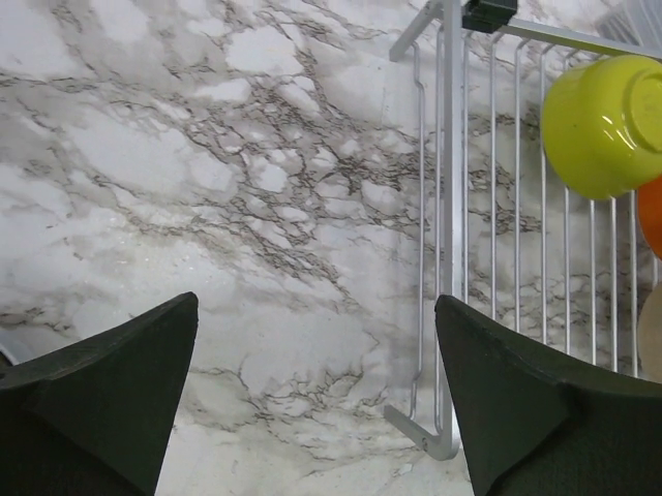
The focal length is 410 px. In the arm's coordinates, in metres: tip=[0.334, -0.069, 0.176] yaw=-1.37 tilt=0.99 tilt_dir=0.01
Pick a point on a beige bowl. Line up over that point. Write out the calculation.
Beige bowl: at (644, 340)
Where the gripper would land: (265, 295)
Error right in the picture ≈ 0.307 m
Error up in the picture ≈ -0.039 m
Picture right, in the arm's axes = (cos(yaw), sin(yaw)) = (cos(-1.37), sin(-1.37)) = (0.199, -0.980)
Picture up, in the arm's axes = (-sin(yaw), cos(yaw)) = (0.980, 0.199)
Move = error right × picture right + error up × picture up = 0.307 × (0.199, -0.980) + (-0.039) × (0.980, 0.199) = (0.023, -0.309) m
Goal = tip + move = (0.334, -0.069) + (0.023, -0.309) = (0.357, -0.378) m
Length of the move = √(0.023² + (-0.309)²) = 0.310 m
Lined up already (within 0.02 m)? 0.310 ≥ 0.02, so no
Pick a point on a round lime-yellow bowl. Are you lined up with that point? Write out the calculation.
Round lime-yellow bowl: at (601, 121)
Where the gripper would land: (265, 295)
Error right in the picture ≈ 0.223 m
Error up in the picture ≈ 0.123 m
Picture right, in the arm's axes = (cos(yaw), sin(yaw)) = (cos(-1.37), sin(-1.37)) = (0.199, -0.980)
Picture up, in the arm's axes = (-sin(yaw), cos(yaw)) = (0.980, 0.199)
Move = error right × picture right + error up × picture up = 0.223 × (0.199, -0.980) + 0.123 × (0.980, 0.199) = (0.165, -0.194) m
Goal = tip + move = (0.334, -0.069) + (0.165, -0.194) = (0.499, -0.263) m
Length of the move = √(0.165² + (-0.194)²) = 0.255 m
Lined up (within 0.02 m)? 0.255 ≥ 0.02, so no
